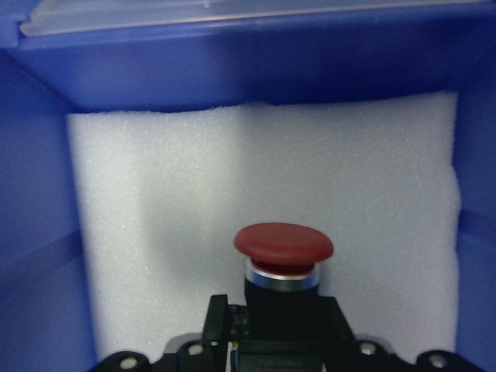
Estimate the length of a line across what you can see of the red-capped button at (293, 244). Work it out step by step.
Physical span ≈ 3.7 cm
Edges: (234, 244), (332, 244)
Apparent span = 332 - 234 = 98 px
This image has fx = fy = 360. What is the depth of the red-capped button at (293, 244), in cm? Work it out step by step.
Depth = focal length · physical span / apparent span = 360 · 3.7 / 98 = 13.6 cm
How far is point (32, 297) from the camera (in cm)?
13.6
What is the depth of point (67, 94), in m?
0.15
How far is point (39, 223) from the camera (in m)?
0.14
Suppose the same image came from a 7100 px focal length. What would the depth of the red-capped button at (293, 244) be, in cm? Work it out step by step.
Depth = focal length · physical span / apparent span = 7100 · 3.7 / 98 = 268.1 cm
